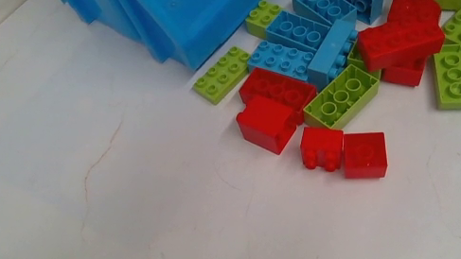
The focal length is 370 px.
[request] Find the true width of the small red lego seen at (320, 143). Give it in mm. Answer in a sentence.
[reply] The breadth of the small red lego seen at (320, 143) is about 32 mm.
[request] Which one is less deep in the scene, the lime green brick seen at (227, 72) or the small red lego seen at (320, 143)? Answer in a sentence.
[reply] In the comparison between the lime green brick seen at (227, 72) and the small red lego seen at (320, 143), the closer to the camera is the small red lego.
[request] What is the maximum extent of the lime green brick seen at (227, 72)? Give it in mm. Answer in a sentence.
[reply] The object referred to as the lime green brick seen at (227, 72) is roughly 62 mm long.
